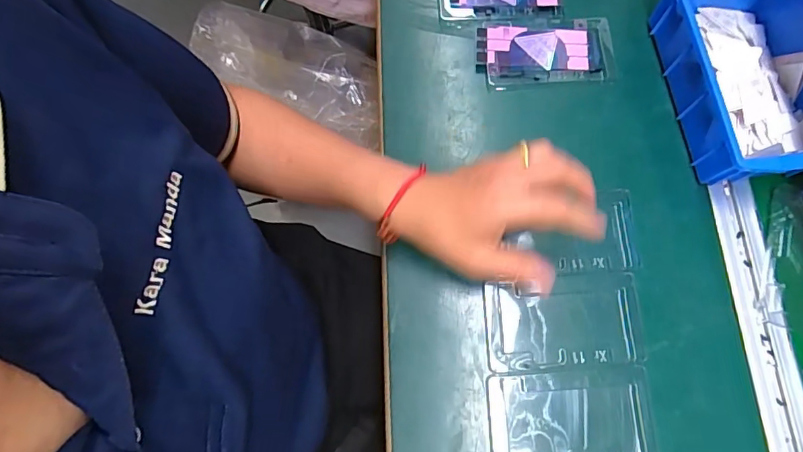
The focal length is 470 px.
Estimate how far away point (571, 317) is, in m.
0.382
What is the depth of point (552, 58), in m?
0.455
